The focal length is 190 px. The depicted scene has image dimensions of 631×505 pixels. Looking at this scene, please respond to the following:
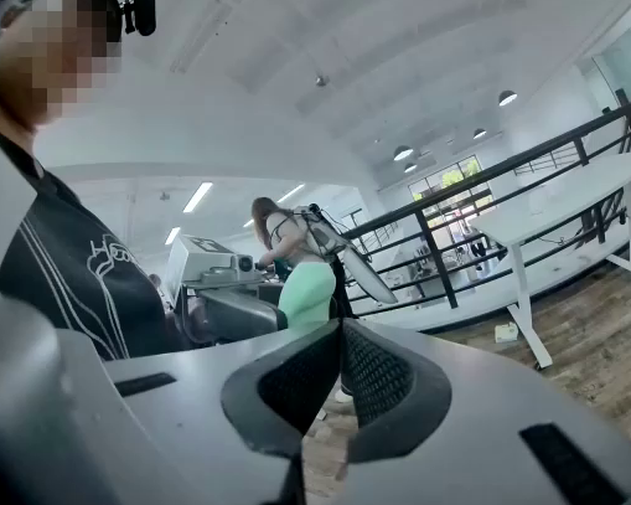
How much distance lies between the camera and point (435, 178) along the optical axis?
6.40 m

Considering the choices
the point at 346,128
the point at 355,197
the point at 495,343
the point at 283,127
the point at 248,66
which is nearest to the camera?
the point at 495,343

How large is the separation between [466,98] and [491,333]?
6.71 m

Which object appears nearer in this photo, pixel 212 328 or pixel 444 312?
pixel 212 328

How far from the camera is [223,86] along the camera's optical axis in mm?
1924

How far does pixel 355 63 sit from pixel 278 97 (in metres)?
1.57

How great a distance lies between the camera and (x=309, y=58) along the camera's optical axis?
6.897 ft

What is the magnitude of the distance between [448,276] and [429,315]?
421 millimetres

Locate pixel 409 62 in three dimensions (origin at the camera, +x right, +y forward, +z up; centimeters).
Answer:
(182.1, 239.4, 390.9)

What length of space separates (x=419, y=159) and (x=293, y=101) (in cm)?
572.3

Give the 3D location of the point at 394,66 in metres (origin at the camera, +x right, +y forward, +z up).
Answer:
(1.492, 2.491, 3.770)

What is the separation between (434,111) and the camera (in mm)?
3946

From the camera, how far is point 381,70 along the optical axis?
101.17 inches

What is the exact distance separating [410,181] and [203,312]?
27.844ft

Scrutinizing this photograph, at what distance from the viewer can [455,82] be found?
2.85 meters

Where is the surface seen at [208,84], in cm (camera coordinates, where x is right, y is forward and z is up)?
(-147.7, 174.1, 207.8)

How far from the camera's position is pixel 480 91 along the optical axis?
10.014ft

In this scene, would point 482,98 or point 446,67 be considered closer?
point 446,67

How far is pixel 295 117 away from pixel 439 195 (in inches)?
135.50

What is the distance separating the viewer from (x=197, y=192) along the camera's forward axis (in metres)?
3.33

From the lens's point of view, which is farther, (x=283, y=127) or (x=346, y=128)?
(x=346, y=128)

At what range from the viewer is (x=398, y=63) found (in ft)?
7.96

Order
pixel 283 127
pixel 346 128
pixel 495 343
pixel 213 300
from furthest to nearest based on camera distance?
pixel 346 128 → pixel 283 127 → pixel 495 343 → pixel 213 300
